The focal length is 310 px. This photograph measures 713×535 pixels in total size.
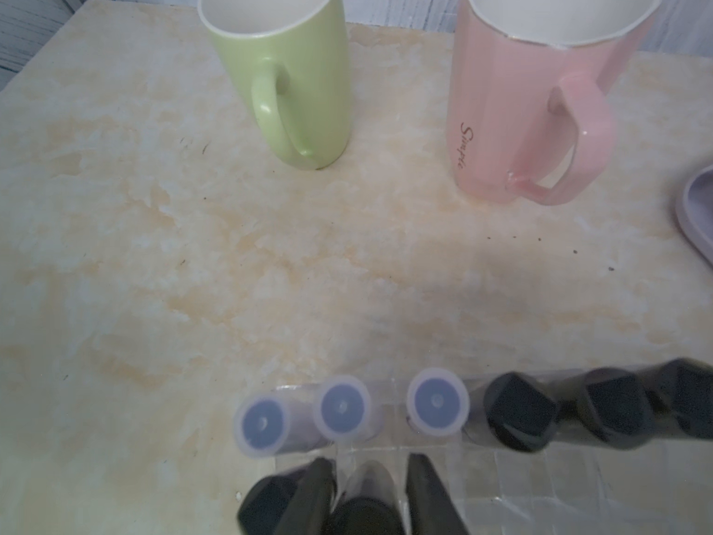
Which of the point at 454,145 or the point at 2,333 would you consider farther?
the point at 2,333

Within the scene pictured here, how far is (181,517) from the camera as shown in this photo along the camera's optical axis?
0.171 metres

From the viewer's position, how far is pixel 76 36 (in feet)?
1.258

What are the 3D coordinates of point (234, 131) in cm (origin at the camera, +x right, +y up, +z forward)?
(-10.8, 11.2, 28.9)

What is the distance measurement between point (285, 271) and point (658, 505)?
0.241 metres

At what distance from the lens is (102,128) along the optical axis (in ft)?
1.029

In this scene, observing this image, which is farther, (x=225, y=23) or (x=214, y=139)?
(x=214, y=139)

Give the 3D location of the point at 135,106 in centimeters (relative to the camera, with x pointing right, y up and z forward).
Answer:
(-21.5, 14.5, 32.2)

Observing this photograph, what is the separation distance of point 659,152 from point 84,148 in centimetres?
48.1

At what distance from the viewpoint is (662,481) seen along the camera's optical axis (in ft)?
0.481

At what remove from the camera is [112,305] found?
0.233m

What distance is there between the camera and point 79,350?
0.222 meters

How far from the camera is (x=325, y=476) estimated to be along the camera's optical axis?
0.080 metres

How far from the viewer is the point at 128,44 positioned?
1.202 feet

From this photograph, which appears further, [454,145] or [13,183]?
[13,183]

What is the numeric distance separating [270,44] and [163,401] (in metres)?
0.203

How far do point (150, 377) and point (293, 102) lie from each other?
18.7cm

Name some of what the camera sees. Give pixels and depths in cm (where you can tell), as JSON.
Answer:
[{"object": "black lipstick", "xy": [365, 513]}, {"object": "organizer", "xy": [529, 494], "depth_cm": 15.1}]
